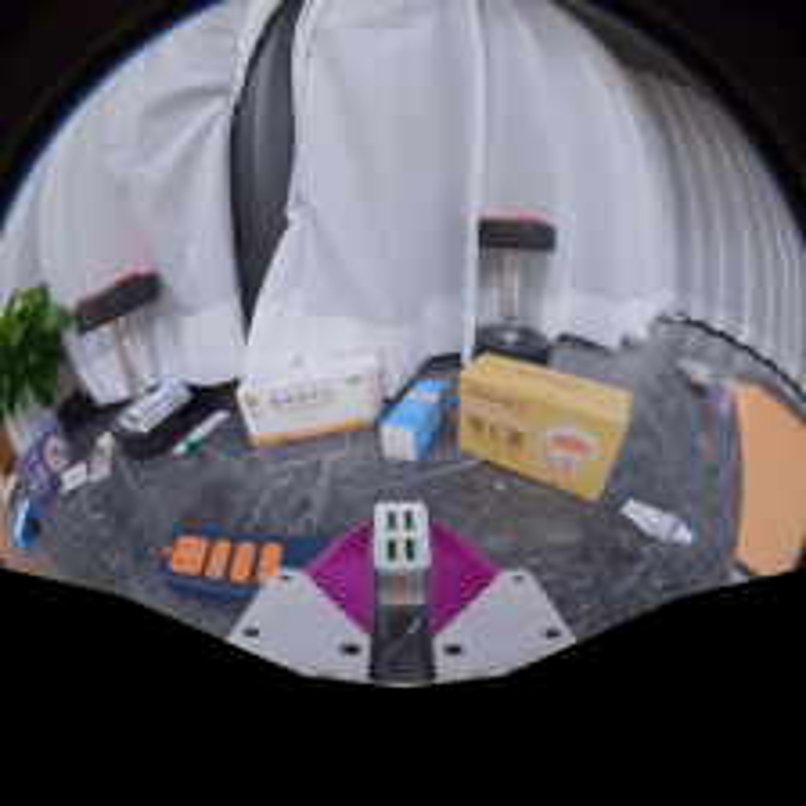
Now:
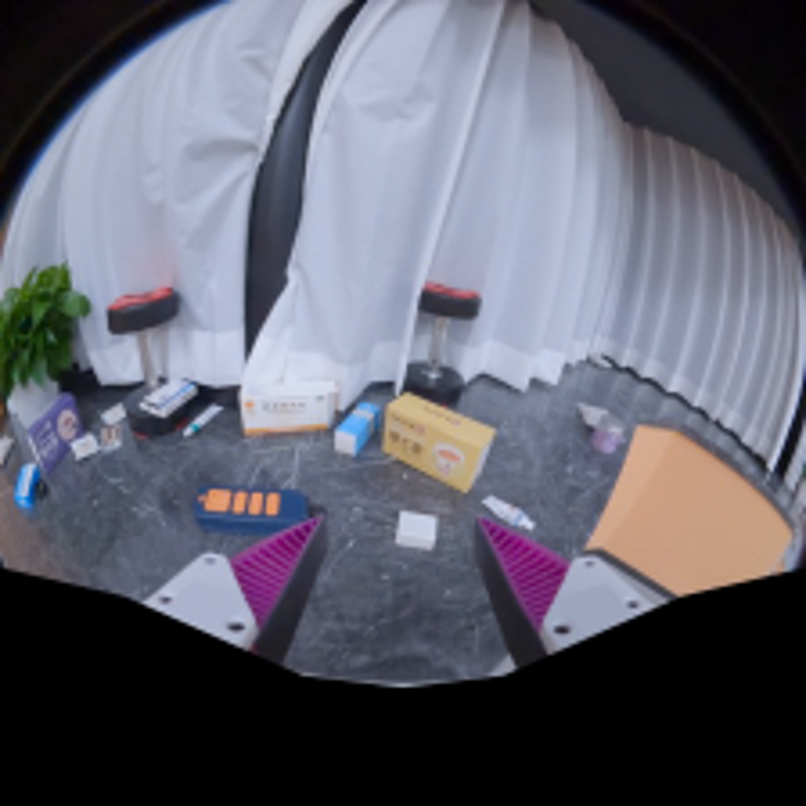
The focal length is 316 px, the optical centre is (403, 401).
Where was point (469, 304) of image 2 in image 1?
[544, 232]
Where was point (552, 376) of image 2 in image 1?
[641, 330]
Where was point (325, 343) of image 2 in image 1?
[353, 300]
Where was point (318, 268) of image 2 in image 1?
[325, 195]
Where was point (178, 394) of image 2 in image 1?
[163, 401]
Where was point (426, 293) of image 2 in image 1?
[485, 225]
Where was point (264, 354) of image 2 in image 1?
[267, 328]
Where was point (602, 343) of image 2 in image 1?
[670, 296]
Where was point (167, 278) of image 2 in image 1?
[142, 261]
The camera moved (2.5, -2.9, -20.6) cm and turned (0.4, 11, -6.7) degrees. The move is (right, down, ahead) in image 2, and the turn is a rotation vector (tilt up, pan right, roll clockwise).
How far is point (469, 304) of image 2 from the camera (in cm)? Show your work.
Same point in image 1: (544, 232)
Lens distortion: too large to triangulate
Depth ≈ 65.2 cm
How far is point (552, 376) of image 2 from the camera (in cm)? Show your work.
Same point in image 1: (641, 330)
Lens distortion: too large to triangulate
Depth ≈ 98.0 cm
